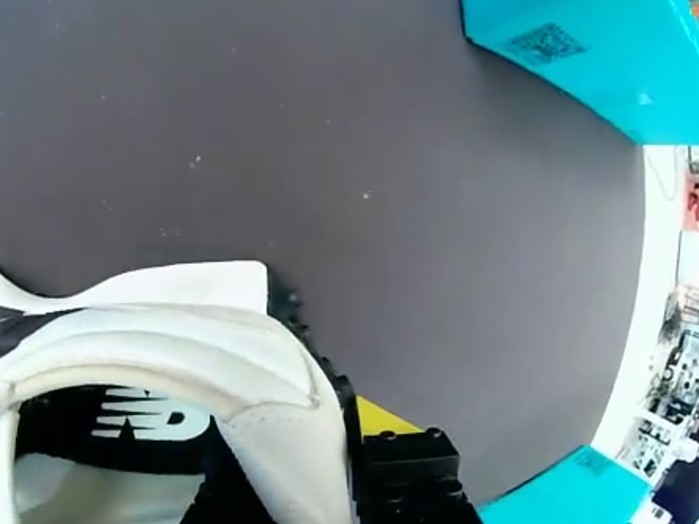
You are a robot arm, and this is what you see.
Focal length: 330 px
Operator: Estimate the distance from the camera to the surface at [251, 193]. Use inches. Format: JSON
Robot: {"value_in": 5.8}
Operator: Depth reading at the surface at [551, 40]? Use inches. Format: JSON
Robot: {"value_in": 5.6}
Operator: Of the surface at [155, 366] and the surface at [235, 116], which one is farther from the camera? Format: JSON
Robot: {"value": "surface at [235, 116]"}
Operator: Please report the distance between the lens and the surface at [404, 240]. Use inches. Format: JSON
Robot: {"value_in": 7.0}
